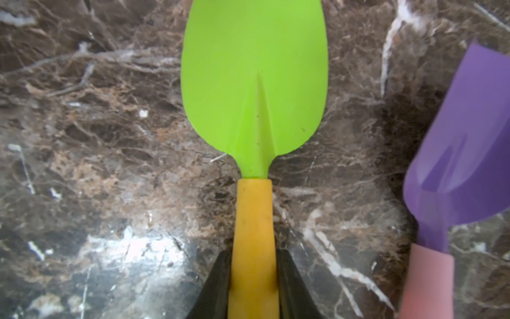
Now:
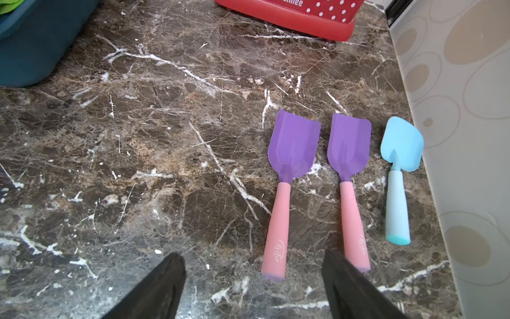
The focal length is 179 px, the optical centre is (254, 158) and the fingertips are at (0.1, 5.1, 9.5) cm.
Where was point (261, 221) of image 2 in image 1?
[369, 317]
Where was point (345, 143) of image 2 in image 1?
out of view
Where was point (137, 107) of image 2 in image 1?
[46, 55]
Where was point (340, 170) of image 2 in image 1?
out of view
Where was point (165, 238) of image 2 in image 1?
out of view
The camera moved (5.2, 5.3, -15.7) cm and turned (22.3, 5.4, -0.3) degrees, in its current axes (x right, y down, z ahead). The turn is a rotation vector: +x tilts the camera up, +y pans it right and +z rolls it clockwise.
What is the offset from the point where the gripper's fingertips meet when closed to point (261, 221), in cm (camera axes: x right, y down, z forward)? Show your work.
In image 1: (369, 317)
Lens distortion: small
With the camera's turn undone = (369, 317) rotated by (-22.3, -5.4, 0.3) degrees = (410, 497)
Disparity in y = 497 − 221 = 276 px
Pixels from centre = 497 − 158 = 339 px
Depth = (focal length × move down − pixels from centre × move ahead) ÷ disparity = (179 × 5.3 − 339 × (-15.7)) ÷ 276 = (948.7 − (-5322.3)) ÷ 276 = 6271 ÷ 276 = 22.7 cm
Right of the camera ≈ 1.0 cm
Down from the camera ≈ 7.4 cm
Offset = (right, down, depth) − fingertips = (1.0, 7.4, 22.7) − (0.1, 5.1, 9.5) = (0.9, 2.3, 13.2) cm
Between the fingers? no
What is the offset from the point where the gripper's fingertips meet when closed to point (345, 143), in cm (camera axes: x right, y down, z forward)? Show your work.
In image 1: out of view, so can't triangulate
Depth ≈ 27.1 cm
Right of the camera ≈ 13.9 cm
Down from the camera ≈ -2.1 cm
Offset = (right, down, depth) − fingertips = (13.9, -2.1, 27.1) − (0.1, 5.1, 9.5) = (13.8, -7.2, 17.6) cm
Between the fingers? no
